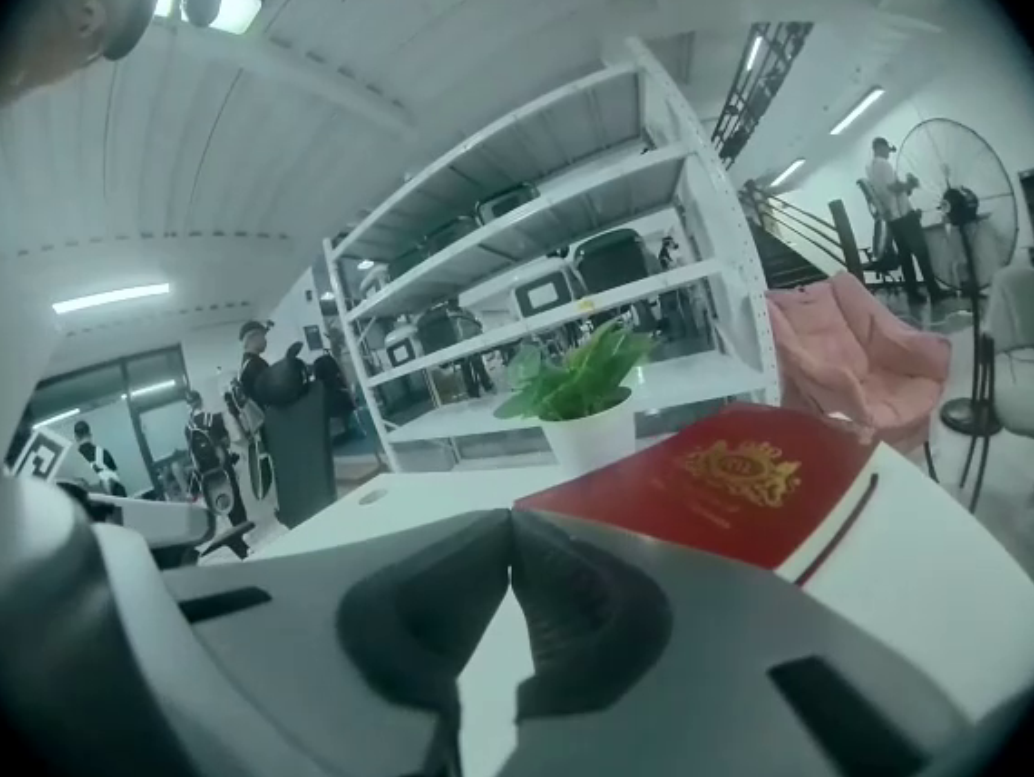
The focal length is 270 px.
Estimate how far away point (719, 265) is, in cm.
72.8
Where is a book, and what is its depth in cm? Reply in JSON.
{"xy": [686, 492], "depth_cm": 16.4}
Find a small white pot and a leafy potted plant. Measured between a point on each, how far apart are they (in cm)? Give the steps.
Small white pot: pixel (586, 443), depth ≈ 25.7 cm
Leafy potted plant: pixel (577, 398), depth ≈ 27.1 cm
Offset in the image plane ≈ 4.4 cm
Depth offset = 27.1 - 25.7 = 1.4 cm
Distance = sqrt(offset in the image plane^2 + depth offset^2) = sqrt(4.4^2 + 1.4^2) = 4.6 cm
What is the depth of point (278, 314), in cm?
358.2
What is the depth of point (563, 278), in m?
1.076
